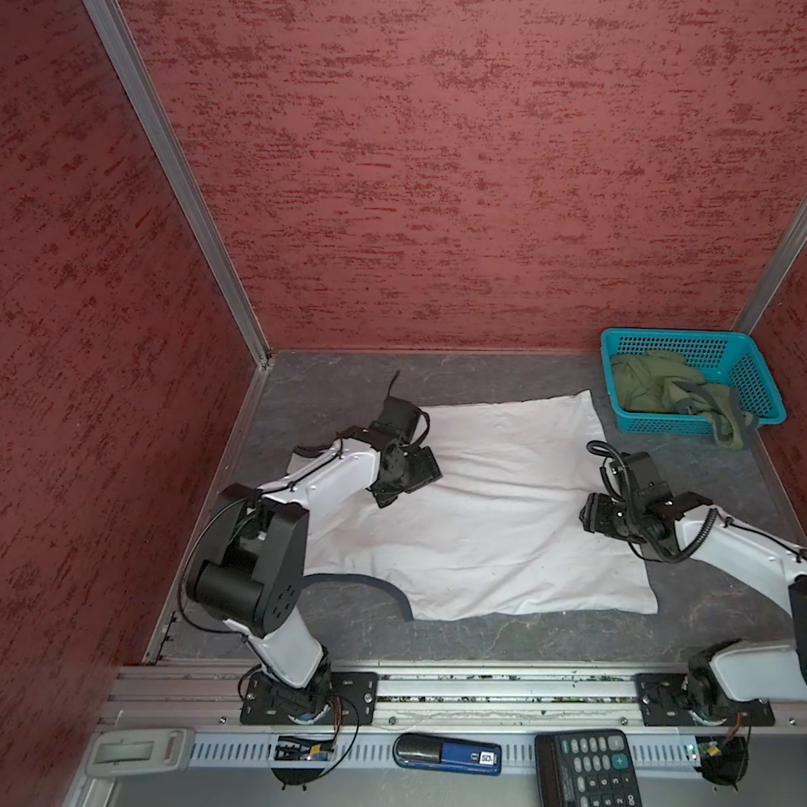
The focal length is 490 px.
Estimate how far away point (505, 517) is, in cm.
95.7
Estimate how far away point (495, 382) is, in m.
1.18
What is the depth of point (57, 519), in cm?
65.3
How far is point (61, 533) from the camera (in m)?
0.67
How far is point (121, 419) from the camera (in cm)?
77.8
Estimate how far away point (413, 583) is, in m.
0.86
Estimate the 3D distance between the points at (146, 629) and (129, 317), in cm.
53.8
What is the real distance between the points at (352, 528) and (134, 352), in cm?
47.9
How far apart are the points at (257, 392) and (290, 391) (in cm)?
9.6
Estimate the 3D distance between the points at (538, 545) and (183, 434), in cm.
71.3
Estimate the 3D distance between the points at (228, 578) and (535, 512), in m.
0.61
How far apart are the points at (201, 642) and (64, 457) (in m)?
0.37
